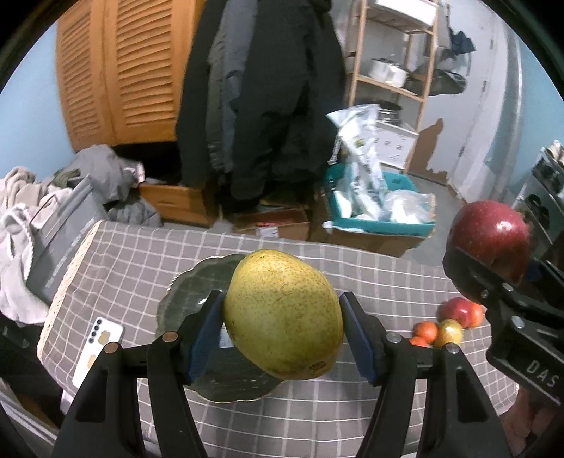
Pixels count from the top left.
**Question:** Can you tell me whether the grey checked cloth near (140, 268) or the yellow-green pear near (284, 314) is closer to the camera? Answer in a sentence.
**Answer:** The grey checked cloth near (140, 268) and the yellow-green pear near (284, 314) differ in depth, and the closer of them is the yellow-green pear.

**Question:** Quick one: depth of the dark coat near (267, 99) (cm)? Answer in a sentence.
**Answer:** The camera is separated from the dark coat near (267, 99) by 43.5 centimeters.

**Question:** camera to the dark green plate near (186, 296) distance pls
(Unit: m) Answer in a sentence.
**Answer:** In camera coordinates, the dark green plate near (186, 296) has a depth of 0.345 meters.

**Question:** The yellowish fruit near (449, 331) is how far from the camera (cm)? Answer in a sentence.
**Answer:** Looking through the camera, the yellowish fruit near (449, 331) is about 28.1 centimeters away.

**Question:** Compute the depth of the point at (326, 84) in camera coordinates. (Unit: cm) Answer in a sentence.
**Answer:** Looking through the camera, the point at (326, 84) is about 47.5 centimeters away.

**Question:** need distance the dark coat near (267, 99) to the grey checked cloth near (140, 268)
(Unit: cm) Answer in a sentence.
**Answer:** The direct distance between the dark coat near (267, 99) and the grey checked cloth near (140, 268) works out to 47.5 centimeters.

